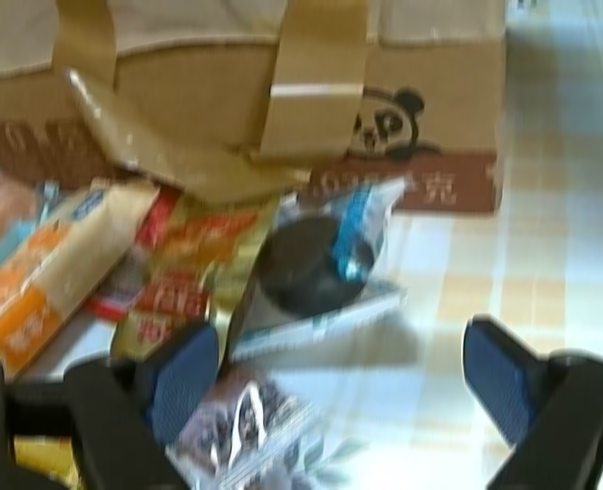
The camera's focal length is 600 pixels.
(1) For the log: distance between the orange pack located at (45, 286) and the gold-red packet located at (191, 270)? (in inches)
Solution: 2.5 inches
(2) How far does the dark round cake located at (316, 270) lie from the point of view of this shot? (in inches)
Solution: 8.6 inches
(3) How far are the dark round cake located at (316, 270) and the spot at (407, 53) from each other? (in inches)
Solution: 3.4 inches
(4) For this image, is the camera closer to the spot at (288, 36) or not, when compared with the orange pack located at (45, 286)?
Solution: yes
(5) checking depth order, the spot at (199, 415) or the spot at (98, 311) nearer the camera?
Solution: the spot at (199, 415)
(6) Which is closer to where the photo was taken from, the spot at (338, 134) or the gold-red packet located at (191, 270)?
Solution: the spot at (338, 134)
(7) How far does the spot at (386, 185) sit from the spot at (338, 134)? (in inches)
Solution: 2.3 inches
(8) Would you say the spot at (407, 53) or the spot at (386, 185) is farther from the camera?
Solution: the spot at (386, 185)
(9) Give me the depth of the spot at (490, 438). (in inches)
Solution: 7.3 inches
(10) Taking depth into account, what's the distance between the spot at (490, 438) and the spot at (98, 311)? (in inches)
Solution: 6.7 inches
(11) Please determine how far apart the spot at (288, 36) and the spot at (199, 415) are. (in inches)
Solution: 5.4 inches
